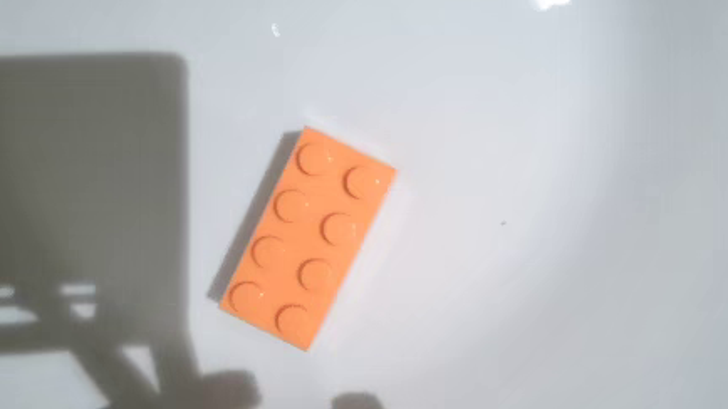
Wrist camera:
Could you estimate how far the plate is from the camera? Give it in cm.
Answer: 10.8 cm.
Between the plate @ (660, 156) and the lego block @ (312, 237), what's the distance? Give it in cm.
Answer: 6.6 cm.
Looking at the lego block, how wide is it? Give it in cm.
Answer: 1.9 cm.
What's the overall length of the lego block? Give it in cm.
Answer: 3.7 cm.
I want to know how far the lego block is from the camera. Give it in cm.
Answer: 10.7 cm.
